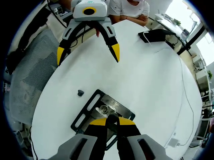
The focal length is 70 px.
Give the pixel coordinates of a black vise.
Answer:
(86,113)

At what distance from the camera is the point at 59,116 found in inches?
6.66

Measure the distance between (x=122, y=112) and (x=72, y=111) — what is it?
5.67 inches

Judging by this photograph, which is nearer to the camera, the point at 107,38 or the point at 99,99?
the point at 107,38

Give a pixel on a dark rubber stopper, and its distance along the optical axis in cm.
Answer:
(112,119), 12.1 cm

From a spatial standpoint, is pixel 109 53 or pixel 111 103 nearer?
pixel 111 103

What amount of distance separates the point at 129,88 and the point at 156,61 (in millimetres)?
183

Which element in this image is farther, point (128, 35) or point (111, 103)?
point (128, 35)

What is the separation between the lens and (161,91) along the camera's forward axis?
0.22 meters

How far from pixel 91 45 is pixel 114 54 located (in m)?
0.14

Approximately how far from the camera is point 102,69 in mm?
219

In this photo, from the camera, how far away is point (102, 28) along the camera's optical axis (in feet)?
0.44

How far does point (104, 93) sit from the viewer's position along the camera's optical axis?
0.20m

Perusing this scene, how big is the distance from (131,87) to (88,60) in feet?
0.55

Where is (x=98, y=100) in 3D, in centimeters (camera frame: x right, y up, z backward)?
(-3.4, -4.5, -19.1)

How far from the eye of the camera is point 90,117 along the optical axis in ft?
0.51

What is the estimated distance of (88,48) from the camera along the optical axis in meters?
0.24

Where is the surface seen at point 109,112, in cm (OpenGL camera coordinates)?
(-0.3, -5.9, -14.2)

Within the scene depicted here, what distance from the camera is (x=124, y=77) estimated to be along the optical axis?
218 mm
